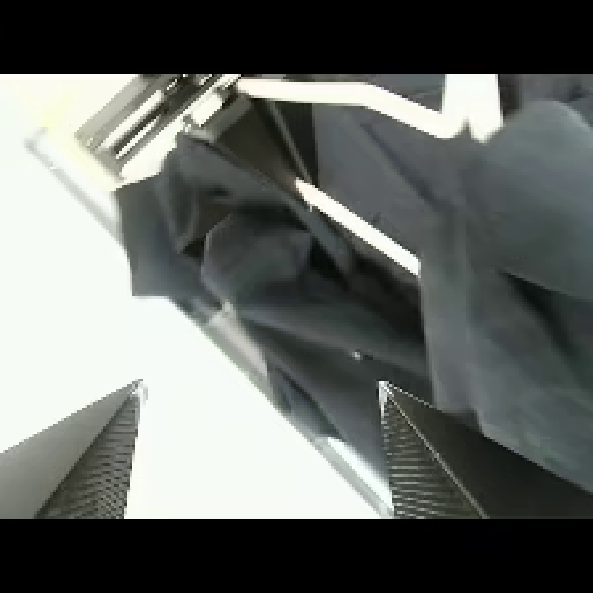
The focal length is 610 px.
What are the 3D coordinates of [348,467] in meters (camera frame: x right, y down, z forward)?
(0.071, 0.107, 0.471)

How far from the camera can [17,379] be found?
57.7cm

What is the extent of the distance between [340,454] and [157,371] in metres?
0.17

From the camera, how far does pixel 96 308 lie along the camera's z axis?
555 millimetres

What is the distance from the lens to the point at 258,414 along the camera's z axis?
0.50 meters

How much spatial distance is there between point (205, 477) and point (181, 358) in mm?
103

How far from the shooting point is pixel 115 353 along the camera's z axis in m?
0.55

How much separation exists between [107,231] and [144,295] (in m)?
0.08

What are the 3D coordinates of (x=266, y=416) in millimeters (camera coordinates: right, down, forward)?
(7, 72, 495)

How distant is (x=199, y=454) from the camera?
51.2 centimetres

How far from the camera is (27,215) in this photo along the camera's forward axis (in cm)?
58.9

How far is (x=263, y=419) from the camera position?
0.50 meters

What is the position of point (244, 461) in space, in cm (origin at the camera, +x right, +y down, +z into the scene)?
(-1.0, 11.0, 50.0)

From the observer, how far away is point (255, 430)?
49.8 cm

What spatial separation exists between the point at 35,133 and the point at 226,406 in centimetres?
32.5

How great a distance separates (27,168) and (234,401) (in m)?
0.31

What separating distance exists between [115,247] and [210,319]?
0.12 meters

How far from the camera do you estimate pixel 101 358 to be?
0.55 meters
